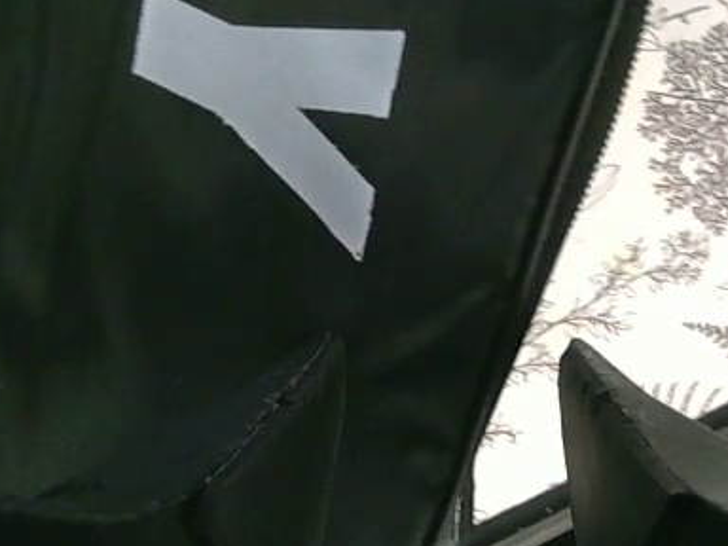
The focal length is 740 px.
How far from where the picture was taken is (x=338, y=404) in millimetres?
146

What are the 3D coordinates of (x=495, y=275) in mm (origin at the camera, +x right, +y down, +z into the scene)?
(35, 1, 194)

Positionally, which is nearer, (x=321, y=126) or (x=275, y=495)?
(x=275, y=495)

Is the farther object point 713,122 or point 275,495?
point 713,122

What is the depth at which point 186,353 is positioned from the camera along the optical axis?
181mm

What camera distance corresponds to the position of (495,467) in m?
0.210

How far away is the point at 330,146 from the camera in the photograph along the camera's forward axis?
0.176 metres

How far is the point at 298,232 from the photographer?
0.589ft

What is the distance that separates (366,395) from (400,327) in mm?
20

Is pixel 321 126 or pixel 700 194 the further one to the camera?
pixel 700 194

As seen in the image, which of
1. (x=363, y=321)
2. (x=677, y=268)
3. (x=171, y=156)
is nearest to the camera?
(x=171, y=156)

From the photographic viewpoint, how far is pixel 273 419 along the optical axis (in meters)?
0.101

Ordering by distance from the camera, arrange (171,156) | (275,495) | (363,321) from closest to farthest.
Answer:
(275,495) < (171,156) < (363,321)

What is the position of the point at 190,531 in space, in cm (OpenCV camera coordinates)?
(-1.5, 2.3, 6.9)

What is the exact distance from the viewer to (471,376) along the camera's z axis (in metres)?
0.201

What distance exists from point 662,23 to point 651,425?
5.38 inches

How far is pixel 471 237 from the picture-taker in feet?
0.623

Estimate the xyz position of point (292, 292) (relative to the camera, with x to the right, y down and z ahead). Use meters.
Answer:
(-0.017, 0.005, 0.183)

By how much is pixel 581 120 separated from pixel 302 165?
74 mm

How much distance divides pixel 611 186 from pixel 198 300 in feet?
0.368

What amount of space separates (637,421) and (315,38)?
113 mm

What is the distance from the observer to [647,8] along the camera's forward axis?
18.7cm

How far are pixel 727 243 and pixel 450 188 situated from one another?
9.2 cm
